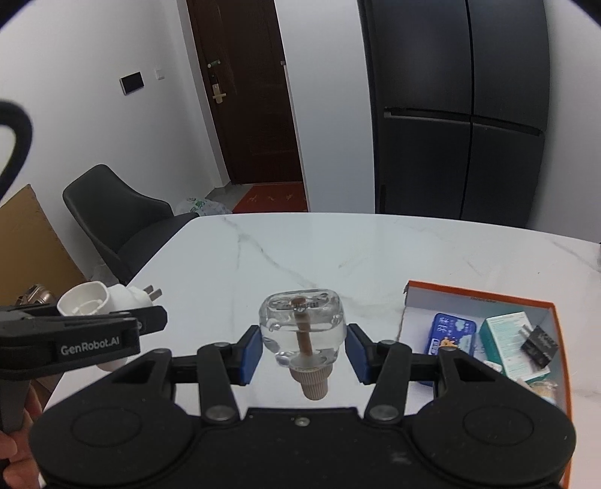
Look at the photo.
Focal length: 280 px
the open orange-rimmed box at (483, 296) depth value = 314 mm.
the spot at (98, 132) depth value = 1196 mm.
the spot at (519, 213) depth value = 1108 mm.
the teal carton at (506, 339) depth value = 268 mm.
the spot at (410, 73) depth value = 892 mm.
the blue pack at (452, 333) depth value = 292 mm.
